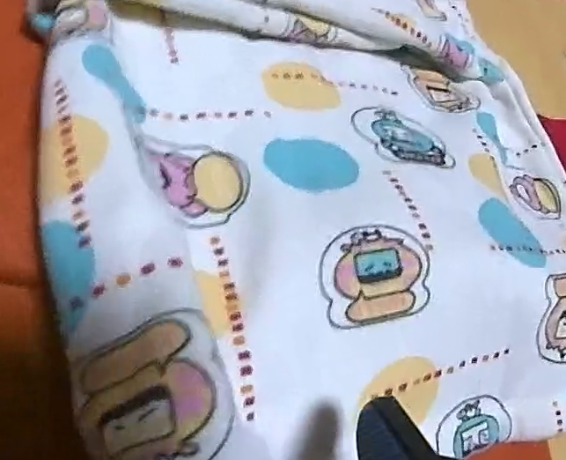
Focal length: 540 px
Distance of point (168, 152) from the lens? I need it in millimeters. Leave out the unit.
150
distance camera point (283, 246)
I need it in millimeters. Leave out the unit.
139
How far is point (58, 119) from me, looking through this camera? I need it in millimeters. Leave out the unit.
121
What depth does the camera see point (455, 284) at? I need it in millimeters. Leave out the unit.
154
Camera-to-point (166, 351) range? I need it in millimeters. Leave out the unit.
95
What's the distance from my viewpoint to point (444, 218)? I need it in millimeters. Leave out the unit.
166
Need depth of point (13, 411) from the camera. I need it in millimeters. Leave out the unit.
108
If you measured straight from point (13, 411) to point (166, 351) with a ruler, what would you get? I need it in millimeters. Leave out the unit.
47
